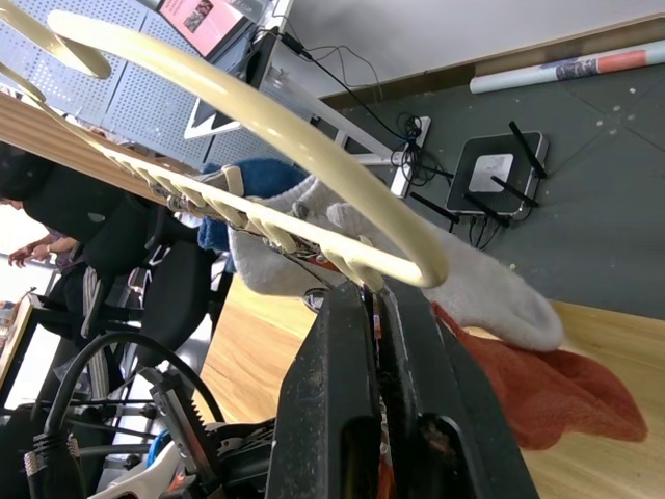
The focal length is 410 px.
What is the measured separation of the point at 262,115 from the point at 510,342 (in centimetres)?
22.9

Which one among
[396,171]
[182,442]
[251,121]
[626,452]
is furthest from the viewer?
[396,171]

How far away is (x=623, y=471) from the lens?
0.774ft

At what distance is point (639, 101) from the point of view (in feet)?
3.046

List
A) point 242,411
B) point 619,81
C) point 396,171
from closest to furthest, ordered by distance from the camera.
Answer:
point 242,411 < point 619,81 < point 396,171

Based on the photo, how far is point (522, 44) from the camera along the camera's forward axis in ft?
3.491

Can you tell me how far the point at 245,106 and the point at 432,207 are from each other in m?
1.060

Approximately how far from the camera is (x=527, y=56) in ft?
3.586

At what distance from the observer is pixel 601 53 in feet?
3.238

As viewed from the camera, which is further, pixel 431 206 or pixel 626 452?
pixel 431 206

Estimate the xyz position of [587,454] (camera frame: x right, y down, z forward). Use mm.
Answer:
(159, 130, 251)

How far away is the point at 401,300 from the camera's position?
0.077 meters

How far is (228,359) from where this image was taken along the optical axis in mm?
615

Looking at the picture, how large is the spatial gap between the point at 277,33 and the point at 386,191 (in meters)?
1.074

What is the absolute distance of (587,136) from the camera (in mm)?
986

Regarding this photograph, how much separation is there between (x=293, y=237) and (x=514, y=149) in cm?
111.4

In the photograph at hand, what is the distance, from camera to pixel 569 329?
28.4 cm

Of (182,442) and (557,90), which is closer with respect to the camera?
(182,442)

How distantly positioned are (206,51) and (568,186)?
3.725 ft

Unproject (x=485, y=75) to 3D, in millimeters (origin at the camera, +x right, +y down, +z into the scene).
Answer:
(459, -520, 1214)

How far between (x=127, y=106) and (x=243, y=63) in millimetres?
637

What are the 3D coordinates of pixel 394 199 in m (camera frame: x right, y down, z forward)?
(0.009, -0.007, 0.062)

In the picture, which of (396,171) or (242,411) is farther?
(396,171)
